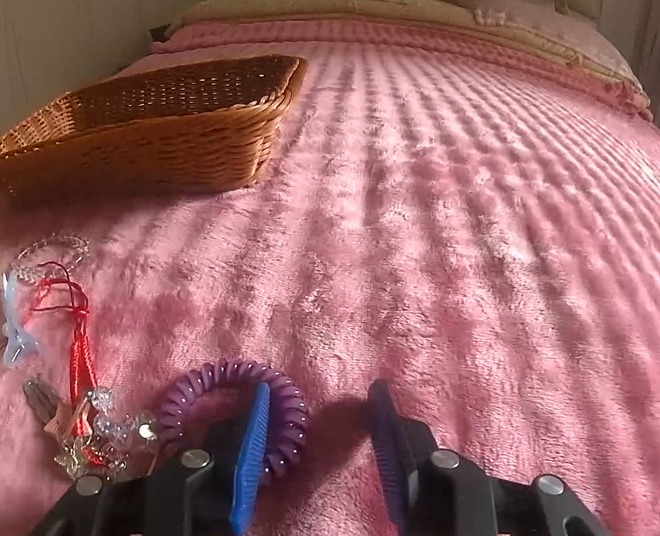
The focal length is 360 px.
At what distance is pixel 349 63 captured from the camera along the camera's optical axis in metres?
0.53

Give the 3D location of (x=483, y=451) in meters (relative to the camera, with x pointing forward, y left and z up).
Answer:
(0.107, -0.056, -0.064)

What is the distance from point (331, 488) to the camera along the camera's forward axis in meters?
0.10

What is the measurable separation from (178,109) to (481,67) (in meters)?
0.68

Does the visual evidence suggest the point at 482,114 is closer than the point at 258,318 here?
No

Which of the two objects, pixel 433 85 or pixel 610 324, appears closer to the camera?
pixel 610 324

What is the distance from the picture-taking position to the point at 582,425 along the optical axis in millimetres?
112

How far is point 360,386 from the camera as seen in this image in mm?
127

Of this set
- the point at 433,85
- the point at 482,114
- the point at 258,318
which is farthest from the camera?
the point at 433,85

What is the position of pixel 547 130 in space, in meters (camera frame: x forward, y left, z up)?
(0.376, -0.278, 0.184)

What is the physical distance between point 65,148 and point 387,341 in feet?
0.69

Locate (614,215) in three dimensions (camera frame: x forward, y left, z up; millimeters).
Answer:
(237, -246, 53)

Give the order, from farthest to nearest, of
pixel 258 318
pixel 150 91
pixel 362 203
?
pixel 150 91 → pixel 362 203 → pixel 258 318

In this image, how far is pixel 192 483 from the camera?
6.3cm

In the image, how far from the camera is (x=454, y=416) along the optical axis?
119mm

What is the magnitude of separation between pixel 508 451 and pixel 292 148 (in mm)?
245

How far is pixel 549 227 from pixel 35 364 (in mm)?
309

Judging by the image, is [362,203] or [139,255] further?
[362,203]

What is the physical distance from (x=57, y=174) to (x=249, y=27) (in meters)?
0.91

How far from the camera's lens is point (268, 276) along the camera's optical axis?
0.17 metres

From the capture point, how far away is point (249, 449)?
3.19 inches

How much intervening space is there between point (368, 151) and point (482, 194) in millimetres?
92

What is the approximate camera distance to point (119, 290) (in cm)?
15.9
